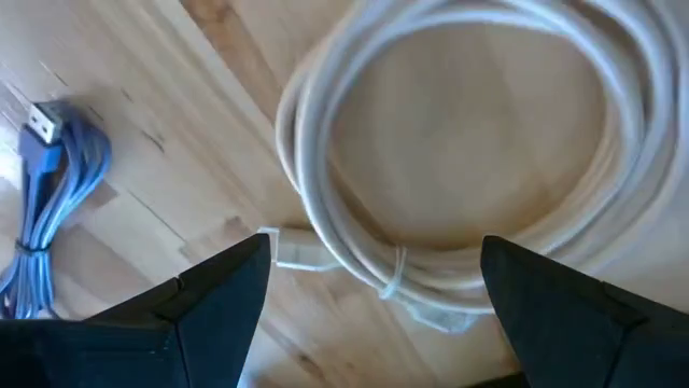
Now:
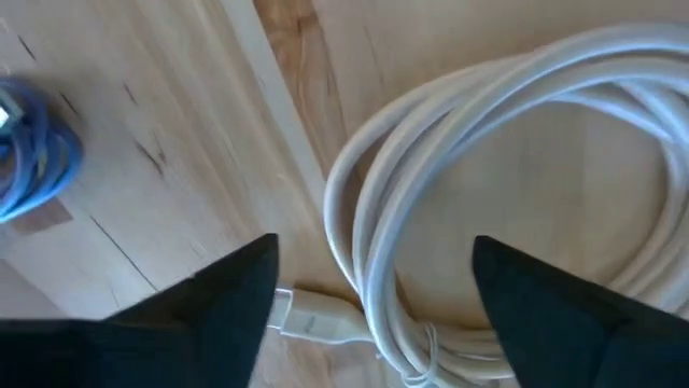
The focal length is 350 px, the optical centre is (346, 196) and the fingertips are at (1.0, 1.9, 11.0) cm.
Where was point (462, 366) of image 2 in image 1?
[432, 279]
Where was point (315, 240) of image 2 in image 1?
[285, 185]
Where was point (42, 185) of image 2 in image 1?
[88, 172]
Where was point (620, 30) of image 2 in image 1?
out of view
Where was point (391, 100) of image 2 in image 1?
[304, 55]
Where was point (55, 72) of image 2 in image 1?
[82, 92]
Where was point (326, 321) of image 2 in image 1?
[310, 250]
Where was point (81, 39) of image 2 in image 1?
[88, 64]
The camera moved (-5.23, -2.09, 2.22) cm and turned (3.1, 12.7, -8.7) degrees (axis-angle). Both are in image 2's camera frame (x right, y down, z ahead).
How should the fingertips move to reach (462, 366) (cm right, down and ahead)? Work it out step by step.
In image 1: (432, 279)
Lens distortion: small
Corrected for the turn = (432, 279) rotated by (-3.1, -12.7, 8.7) degrees = (339, 303)
Disparity in x = 339 − 462 = -123 px
Pixels from centre = 339 − 346 = -7 px
Depth = (focal length × move right − pixels from centre × move ahead) / disparity = (350 × (-5.23) − (-7) × 2.22) / (-123) = (-1830.5 − (-15.54)) / (-123) = -1814.96 / (-123) = 14.8 cm
Right of the camera = (x − centre x) × depth / focal length = (462 − 346) × 14.8 / 350 = 4.9 cm
Down from the camera = (y − centre y) × depth / focal length = (366 − 196) × 14.8 / 350 = 7.2 cm
From the fingertips = (right, down, depth) − fingertips = (4.9, 7.2, 14.8) − (1.0, 1.9, 11.0) = (3.9, 5.3, 3.8) cm
Between the fingers? no
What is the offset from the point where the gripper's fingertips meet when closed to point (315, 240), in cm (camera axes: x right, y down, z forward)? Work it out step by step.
In image 1: (285, 185)
Lens distortion: small
Corrected for the turn = (285, 185) rotated by (-3.1, -12.7, 8.7) degrees = (202, 188)
Disparity in x = 202 − 315 = -113 px
Pixels from centre = 202 − 346 = -144 px
Depth = (focal length × move right − pixels from centre × move ahead) / disparity = (350 × (-5.23) − (-144) × 2.22) / (-113) = (-1830.5 − (-319.68)) / (-113) = -1510.82 / (-113) = 13.4 cm
Right of the camera = (x − centre x) × depth / focal length = (315 − 346) × 13.4 / 350 = -1.2 cm
Down from the camera = (y − centre y) × depth / focal length = (240 − 196) × 13.4 / 350 = 1.7 cm
From the fingertips = (right, down, depth) − fingertips = (-1.2, 1.7, 13.4) − (1.0, 1.9, 11.0) = (-2.2, -0.2, 2.4) cm
Between the fingers? no
